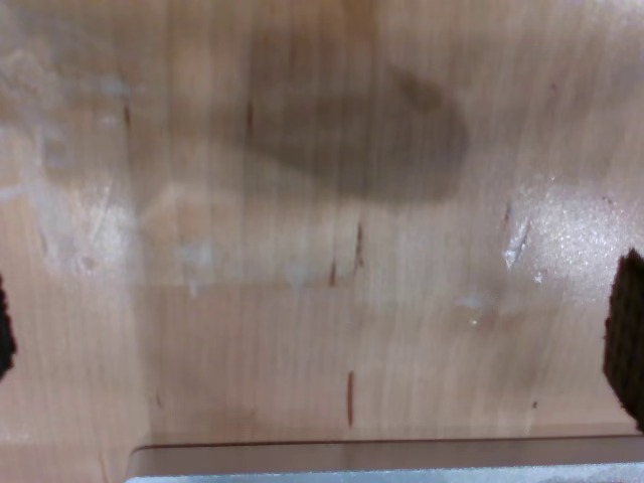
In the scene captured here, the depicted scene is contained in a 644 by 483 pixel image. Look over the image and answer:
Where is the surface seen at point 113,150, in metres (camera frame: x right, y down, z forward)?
(-0.035, -0.015, 0.101)

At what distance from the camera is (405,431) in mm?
139

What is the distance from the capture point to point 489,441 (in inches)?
5.56

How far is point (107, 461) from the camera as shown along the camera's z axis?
137 mm

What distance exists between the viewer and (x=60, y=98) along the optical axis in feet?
0.317

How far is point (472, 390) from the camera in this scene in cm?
13.3

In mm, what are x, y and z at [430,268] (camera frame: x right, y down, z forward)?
(19, 6, 117)

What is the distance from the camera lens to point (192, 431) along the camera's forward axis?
13.4 centimetres

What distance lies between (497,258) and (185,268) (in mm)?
59

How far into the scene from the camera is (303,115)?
10.0 centimetres

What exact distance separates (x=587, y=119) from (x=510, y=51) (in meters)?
0.018

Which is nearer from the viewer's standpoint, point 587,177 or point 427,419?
point 587,177

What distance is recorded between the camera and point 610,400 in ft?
0.450

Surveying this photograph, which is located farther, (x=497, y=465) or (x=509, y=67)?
(x=497, y=465)

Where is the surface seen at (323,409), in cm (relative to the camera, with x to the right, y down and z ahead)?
(-0.1, 3.7, 13.4)

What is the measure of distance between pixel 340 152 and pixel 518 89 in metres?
0.031

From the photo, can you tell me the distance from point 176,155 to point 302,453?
0.073 metres

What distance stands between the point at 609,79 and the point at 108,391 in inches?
4.37

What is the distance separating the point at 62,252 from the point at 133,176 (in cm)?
2.0

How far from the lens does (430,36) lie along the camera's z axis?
0.095m

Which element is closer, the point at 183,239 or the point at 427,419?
the point at 183,239
